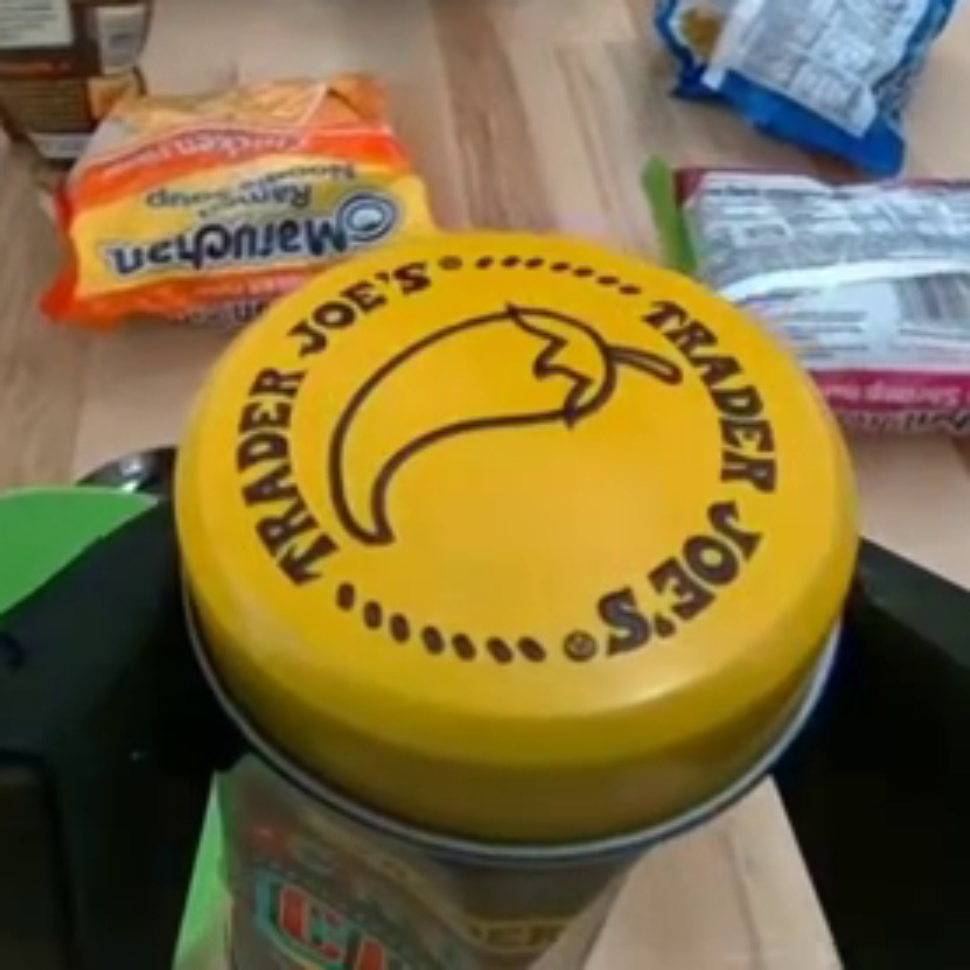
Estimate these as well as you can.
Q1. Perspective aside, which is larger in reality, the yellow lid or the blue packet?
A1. The blue packet.

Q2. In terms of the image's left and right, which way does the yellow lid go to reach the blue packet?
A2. Right.

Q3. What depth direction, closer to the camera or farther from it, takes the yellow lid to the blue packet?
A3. Farther.

